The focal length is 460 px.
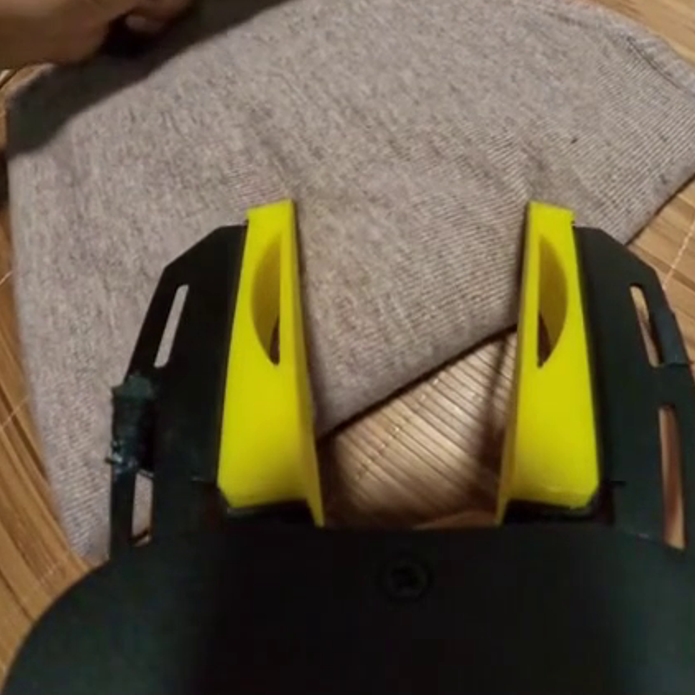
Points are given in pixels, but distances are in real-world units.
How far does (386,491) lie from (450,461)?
0.03 meters

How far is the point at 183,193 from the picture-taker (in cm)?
21.3

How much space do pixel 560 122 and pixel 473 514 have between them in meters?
0.19

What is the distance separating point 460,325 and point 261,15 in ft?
0.77

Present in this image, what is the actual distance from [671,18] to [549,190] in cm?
21.6

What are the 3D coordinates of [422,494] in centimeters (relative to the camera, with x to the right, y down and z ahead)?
(3.0, 6.3, 19.1)

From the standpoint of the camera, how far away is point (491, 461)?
0.617 feet

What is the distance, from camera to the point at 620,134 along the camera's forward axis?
18.3 centimetres

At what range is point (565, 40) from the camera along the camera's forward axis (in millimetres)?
204

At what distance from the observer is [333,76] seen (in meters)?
0.21

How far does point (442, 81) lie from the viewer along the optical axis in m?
0.20

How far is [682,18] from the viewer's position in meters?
0.21

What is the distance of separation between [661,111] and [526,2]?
115 mm

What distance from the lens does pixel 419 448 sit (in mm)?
195

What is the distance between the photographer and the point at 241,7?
24.5 cm

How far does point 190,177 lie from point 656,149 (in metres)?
0.24

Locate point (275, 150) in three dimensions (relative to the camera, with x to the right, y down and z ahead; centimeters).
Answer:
(-3.7, -9.2, 20.7)

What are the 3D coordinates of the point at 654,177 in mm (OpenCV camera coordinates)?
(149, -77, 179)
